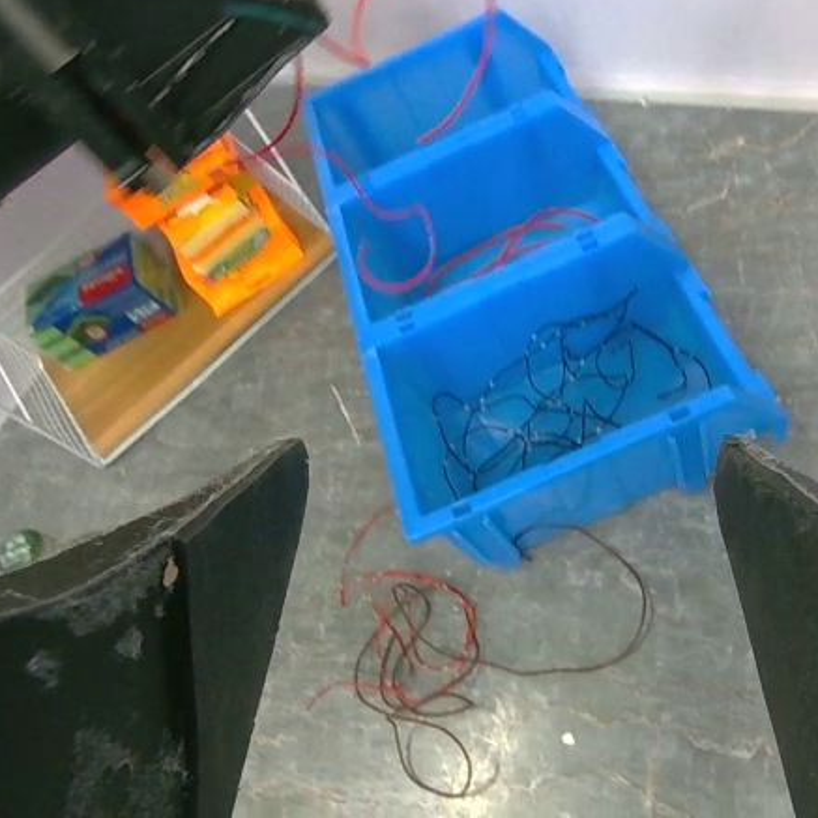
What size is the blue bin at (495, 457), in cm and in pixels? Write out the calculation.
Actual size ~ 24.0 cm
Edge pixels: (392, 476), (718, 322)
Size in pixels = sqrt((718 - 392)**2 + (476 - 322)**2) = 361 px
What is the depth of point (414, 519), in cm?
42.0
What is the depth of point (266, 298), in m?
0.694
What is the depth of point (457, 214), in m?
0.627
